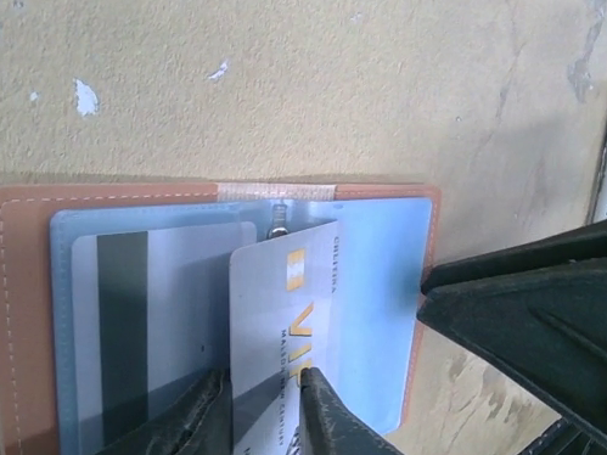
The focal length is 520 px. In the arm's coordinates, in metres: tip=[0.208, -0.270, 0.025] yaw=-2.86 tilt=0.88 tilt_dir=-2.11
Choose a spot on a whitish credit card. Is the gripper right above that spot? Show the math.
Whitish credit card: at (286, 299)
Going straight down, the gripper lands at: (263, 379)
Gap right in the image ≈ 0.010 m
Gap up in the image ≈ 0.021 m
Image right, in the arm's axes = (cos(yaw), sin(yaw)) = (cos(-2.86), sin(-2.86)) = (-0.961, -0.278)
Image up, in the arm's axes = (-sin(yaw), cos(yaw)) = (0.278, -0.961)
Move = gap right × image right + gap up × image up = 0.010 × (-0.961, -0.278) + 0.021 × (0.278, -0.961) = (-0.004, -0.023) m
New position = tip + move = (0.208, -0.270) + (-0.004, -0.023) = (0.204, -0.293) m
Length of the move = √((-0.004)² + (-0.023)²) = 0.023 m
Lined up (within 0.02 m)? 0.023 ≥ 0.02, so no
